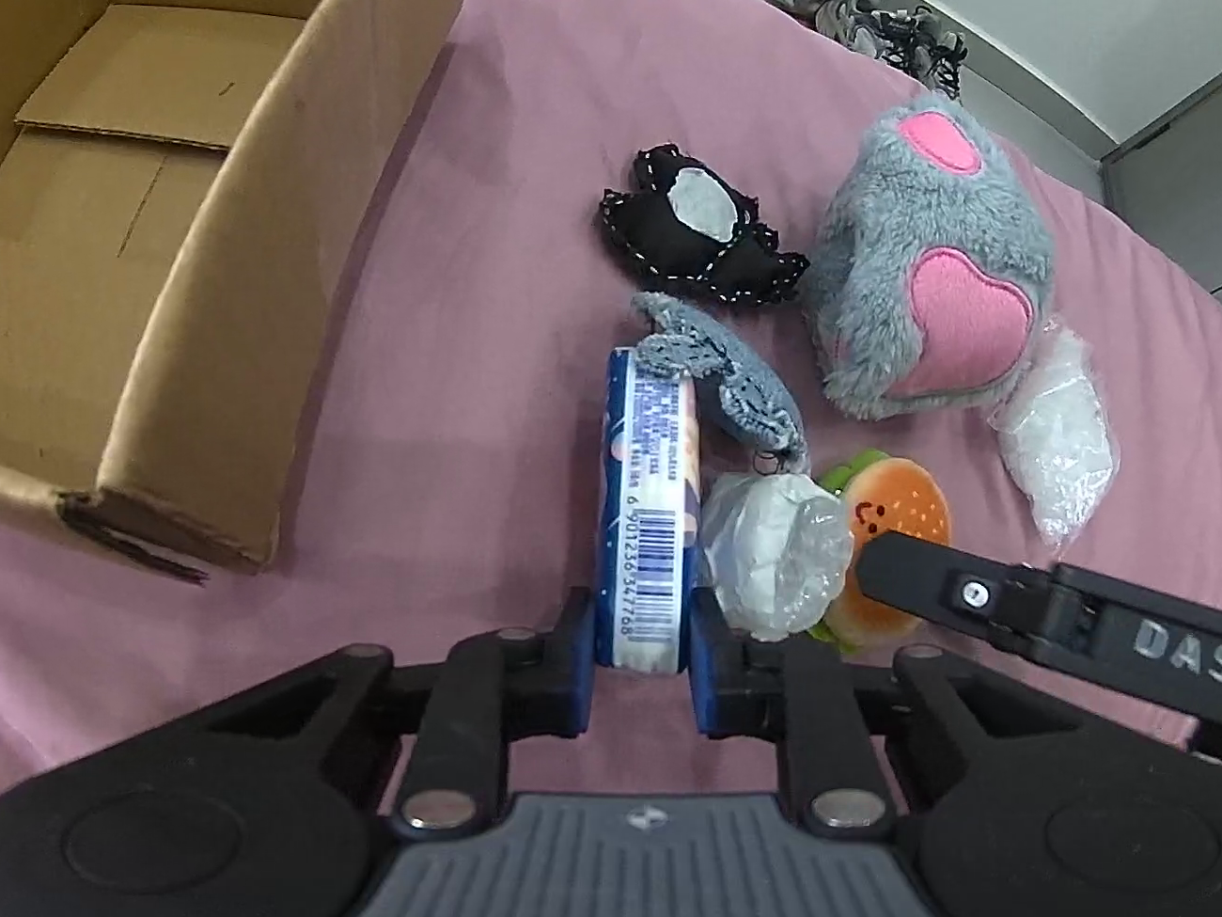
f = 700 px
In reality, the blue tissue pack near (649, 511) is 1.9 cm wide.
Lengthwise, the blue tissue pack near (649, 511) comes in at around 6.4 cm.
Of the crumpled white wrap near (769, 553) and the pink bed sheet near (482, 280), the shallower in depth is the crumpled white wrap.
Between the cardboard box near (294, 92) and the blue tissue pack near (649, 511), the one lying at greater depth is the blue tissue pack.
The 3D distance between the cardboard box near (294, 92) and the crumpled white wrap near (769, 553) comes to 13.7 cm.
